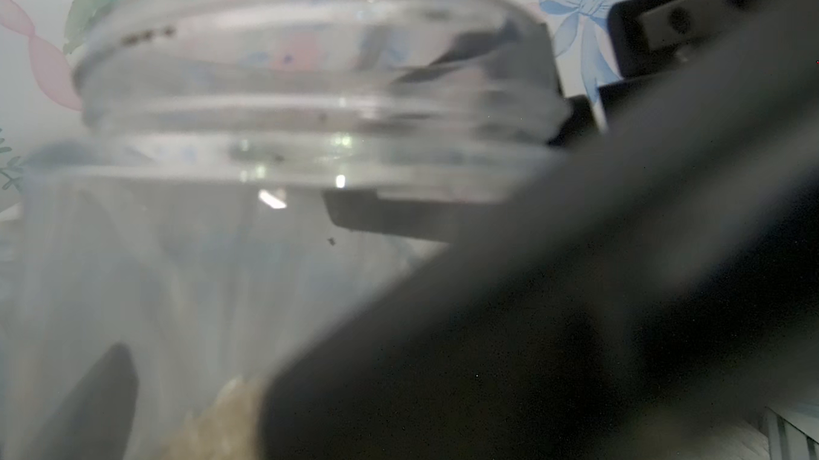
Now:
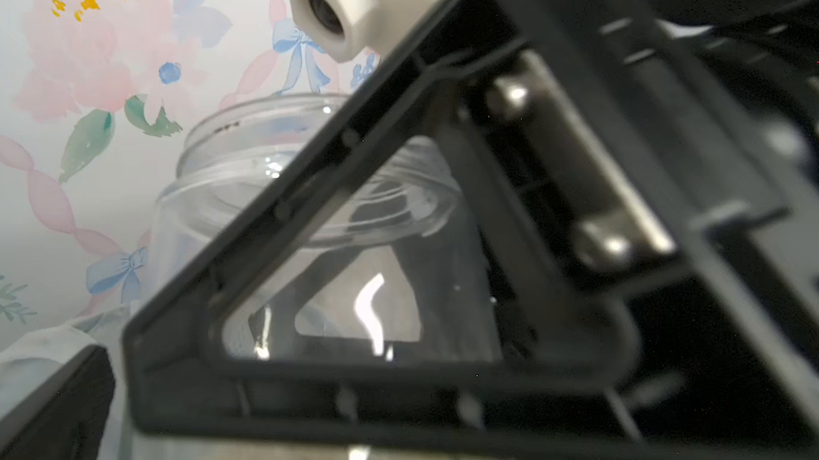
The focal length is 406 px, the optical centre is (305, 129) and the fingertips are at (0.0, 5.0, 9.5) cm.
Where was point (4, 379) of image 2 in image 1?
[9, 236]
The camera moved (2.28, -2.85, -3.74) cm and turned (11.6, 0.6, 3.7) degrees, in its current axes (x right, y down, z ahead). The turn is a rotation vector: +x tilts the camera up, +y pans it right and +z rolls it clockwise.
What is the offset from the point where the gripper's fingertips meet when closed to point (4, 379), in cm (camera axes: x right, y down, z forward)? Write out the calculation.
In image 1: (9, 236)
Lens distortion: small, but non-square pixels can throw off triangulation
Depth ~ 18.8 cm
Right of the camera ~ -14.0 cm
Down from the camera ~ 10.9 cm
From the fingertips = (right, down, depth) - fingertips = (-14.0, 10.9, 18.8) - (0.0, 5.0, 9.5) = (-14.0, 5.9, 9.3) cm
If I closed now, would that point be between the fingertips? no
